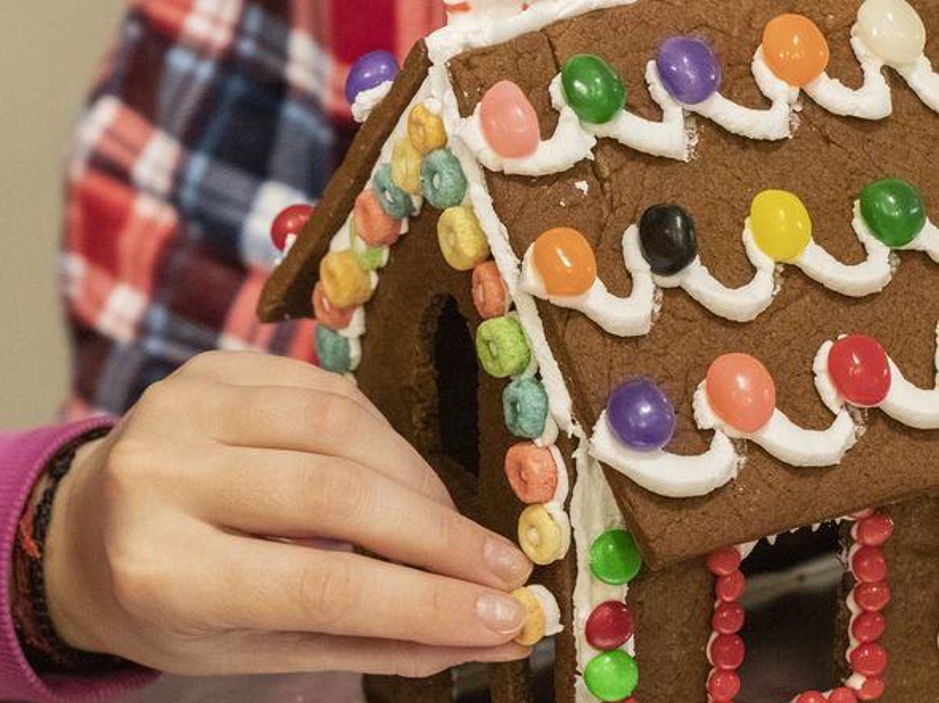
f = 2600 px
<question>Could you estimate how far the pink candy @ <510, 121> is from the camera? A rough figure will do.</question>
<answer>About 23 in from the camera.</answer>
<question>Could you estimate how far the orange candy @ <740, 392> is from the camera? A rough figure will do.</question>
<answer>About 23 in from the camera.</answer>
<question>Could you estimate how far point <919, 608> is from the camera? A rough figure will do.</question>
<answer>About 26 in from the camera.</answer>
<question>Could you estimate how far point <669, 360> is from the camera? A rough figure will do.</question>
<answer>About 23 in from the camera.</answer>
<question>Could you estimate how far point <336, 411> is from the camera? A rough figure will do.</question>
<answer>About 25 in from the camera.</answer>
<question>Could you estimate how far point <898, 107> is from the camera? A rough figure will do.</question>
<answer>About 25 in from the camera.</answer>
